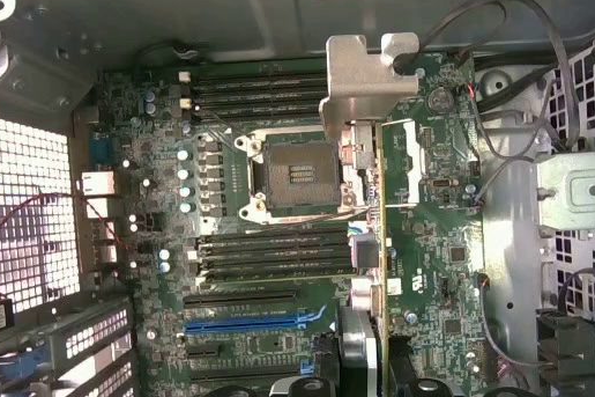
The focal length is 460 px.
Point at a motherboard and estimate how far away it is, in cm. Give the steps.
Location: (247, 218)
Edges: (95, 247), (480, 216)
Size in the image = sqrt((480 - 95)**2 + (247 - 216)**2) = 386 px
Real size ~ 30.2 cm
Depth = focal length * real size / size in the image = 460 * 30.2 / 386 = 36.0 cm
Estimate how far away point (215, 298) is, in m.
0.360
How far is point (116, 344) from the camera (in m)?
0.332
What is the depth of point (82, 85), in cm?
30.1
